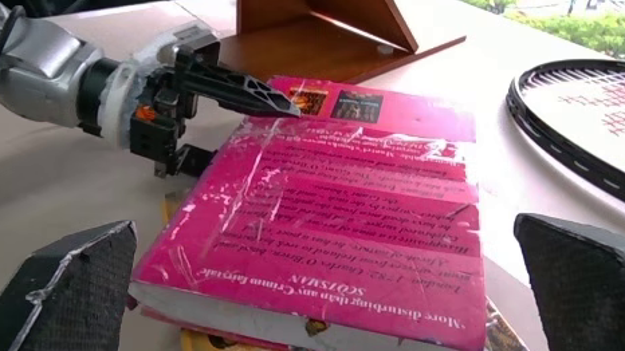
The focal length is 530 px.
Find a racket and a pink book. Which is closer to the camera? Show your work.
Racket: at (624, 123), depth ≈ 43.9 cm
Pink book: at (326, 236), depth ≈ 25.9 cm
Comparison: 25.9 < 43.9
Closer: pink book
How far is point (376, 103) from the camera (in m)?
0.37
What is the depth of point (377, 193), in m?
0.29
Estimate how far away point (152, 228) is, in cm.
33.4
